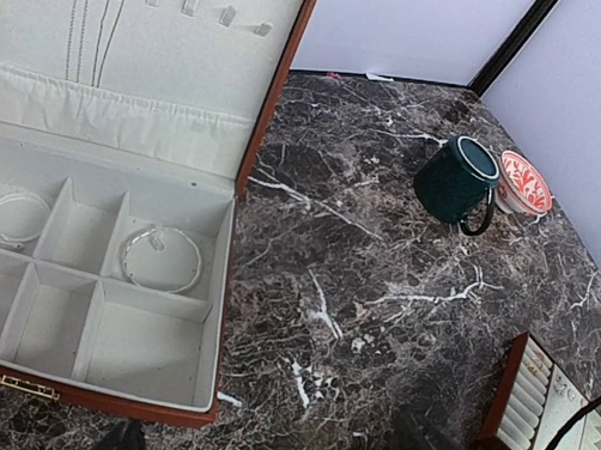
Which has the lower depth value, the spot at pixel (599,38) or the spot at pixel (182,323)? The spot at pixel (182,323)
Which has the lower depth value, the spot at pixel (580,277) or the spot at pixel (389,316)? The spot at pixel (389,316)
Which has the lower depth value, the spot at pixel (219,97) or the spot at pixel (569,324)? The spot at pixel (219,97)
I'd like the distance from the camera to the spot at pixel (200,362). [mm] Approximately 285mm
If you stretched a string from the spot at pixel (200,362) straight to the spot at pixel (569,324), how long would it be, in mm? Approximately 541mm
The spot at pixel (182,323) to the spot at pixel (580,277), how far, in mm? Approximately 663mm
